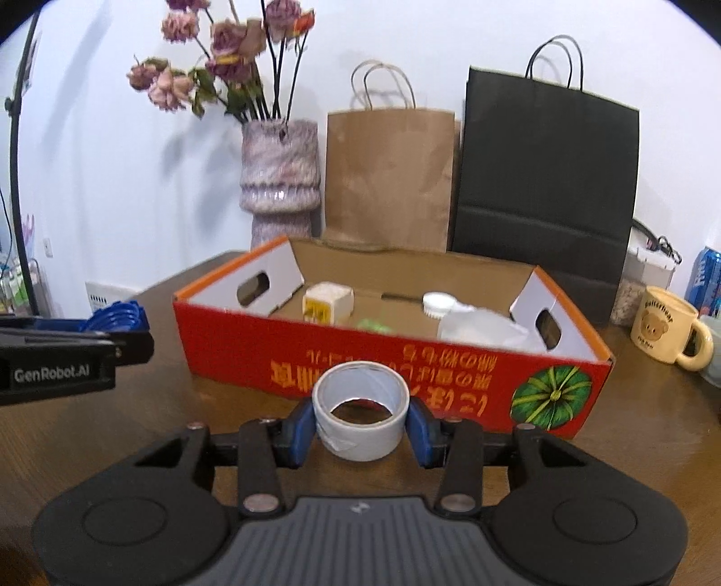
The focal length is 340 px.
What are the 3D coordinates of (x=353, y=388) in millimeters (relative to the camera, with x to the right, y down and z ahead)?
(-4, 31, 163)

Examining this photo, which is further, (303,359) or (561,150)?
(561,150)

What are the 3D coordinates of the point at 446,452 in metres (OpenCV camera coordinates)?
(0.026, 0.039, 0.096)

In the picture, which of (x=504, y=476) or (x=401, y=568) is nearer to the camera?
(x=401, y=568)

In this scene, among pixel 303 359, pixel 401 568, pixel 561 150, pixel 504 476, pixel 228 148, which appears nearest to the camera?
pixel 401 568

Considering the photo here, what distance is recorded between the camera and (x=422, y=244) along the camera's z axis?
0.492 meters

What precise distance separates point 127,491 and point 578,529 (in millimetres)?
85

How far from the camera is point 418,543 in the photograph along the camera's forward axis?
45 mm

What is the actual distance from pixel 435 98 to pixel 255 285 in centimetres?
42.0

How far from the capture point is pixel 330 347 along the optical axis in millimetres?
221

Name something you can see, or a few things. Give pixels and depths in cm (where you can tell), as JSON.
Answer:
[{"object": "white tape roll", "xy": [362, 413], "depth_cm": 24.3}, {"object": "yellow bear mug", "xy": [667, 331]}]

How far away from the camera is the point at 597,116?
0.299 meters

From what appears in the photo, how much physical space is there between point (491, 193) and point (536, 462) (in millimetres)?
413

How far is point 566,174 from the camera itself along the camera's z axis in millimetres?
352

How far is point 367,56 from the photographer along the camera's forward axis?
0.444m

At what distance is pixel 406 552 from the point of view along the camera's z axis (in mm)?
43

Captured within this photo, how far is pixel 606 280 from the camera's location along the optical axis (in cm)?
38.4

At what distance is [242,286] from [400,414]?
0.872 feet
